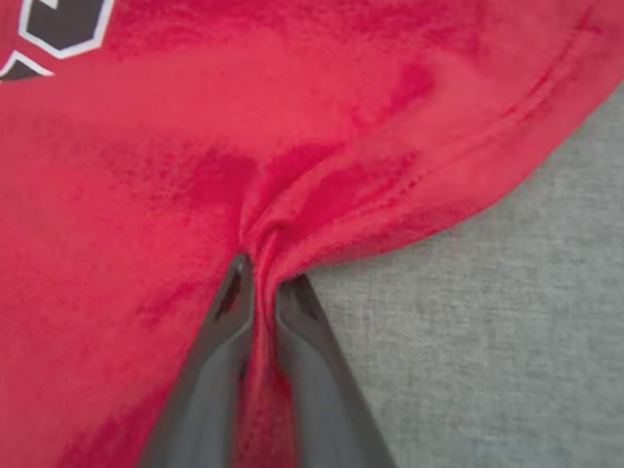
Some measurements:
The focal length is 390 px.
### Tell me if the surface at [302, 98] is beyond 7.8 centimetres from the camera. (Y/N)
Y.

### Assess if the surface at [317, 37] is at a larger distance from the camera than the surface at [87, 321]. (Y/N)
Y.

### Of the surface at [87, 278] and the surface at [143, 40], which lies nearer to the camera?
The surface at [87, 278].

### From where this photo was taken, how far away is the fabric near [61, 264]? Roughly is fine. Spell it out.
Nine centimetres.

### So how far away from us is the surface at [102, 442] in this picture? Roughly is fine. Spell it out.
Eight centimetres.

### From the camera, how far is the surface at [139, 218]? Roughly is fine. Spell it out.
Nine centimetres.

